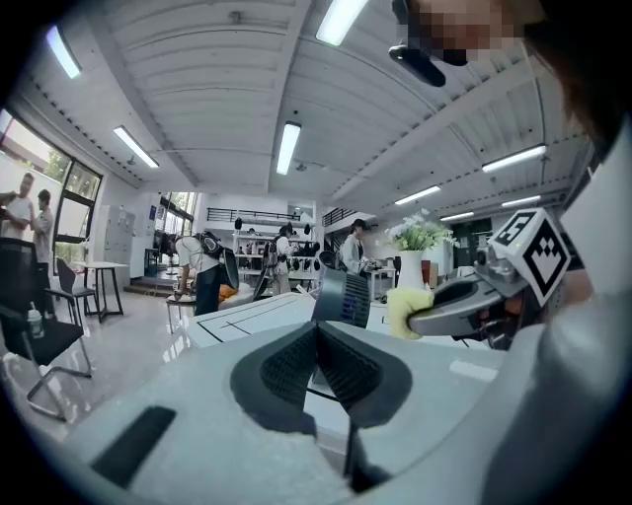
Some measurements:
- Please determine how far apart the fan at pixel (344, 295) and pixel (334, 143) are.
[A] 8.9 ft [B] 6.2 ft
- A
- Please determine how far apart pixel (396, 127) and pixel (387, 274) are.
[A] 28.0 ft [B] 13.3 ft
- B
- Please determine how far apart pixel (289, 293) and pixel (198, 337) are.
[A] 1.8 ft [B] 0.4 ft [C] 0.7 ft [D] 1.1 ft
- A
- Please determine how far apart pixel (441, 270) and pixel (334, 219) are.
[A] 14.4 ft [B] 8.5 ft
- A
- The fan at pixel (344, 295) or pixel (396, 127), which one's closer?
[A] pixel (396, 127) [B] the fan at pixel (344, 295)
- B
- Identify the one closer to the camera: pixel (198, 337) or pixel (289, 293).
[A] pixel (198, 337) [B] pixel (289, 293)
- A
